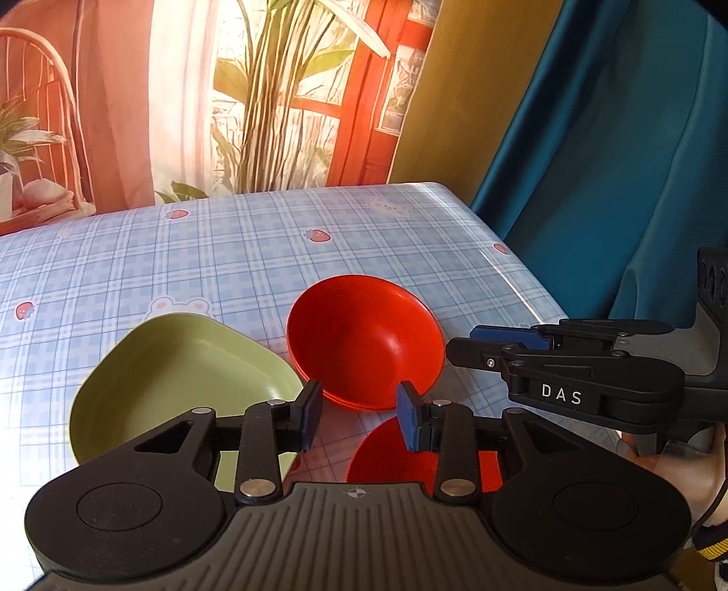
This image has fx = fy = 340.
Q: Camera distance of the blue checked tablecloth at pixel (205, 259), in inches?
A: About 12.2 in
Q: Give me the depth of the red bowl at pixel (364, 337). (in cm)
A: About 27.9 cm
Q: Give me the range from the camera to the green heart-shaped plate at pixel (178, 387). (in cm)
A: About 20.2 cm
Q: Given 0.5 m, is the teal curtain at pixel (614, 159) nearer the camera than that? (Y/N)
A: Y
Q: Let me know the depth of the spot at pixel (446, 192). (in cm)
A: About 53.5 cm
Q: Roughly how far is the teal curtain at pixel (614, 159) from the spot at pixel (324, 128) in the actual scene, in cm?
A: About 39.2 cm
